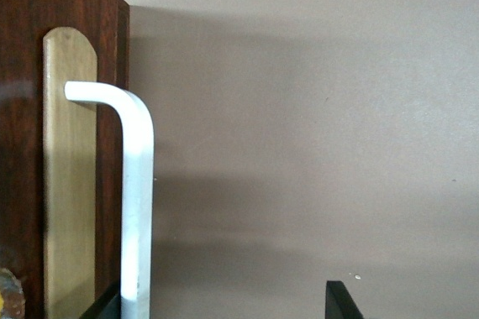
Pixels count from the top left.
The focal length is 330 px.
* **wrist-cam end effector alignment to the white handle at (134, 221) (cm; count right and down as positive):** [-3.3, -4.8]
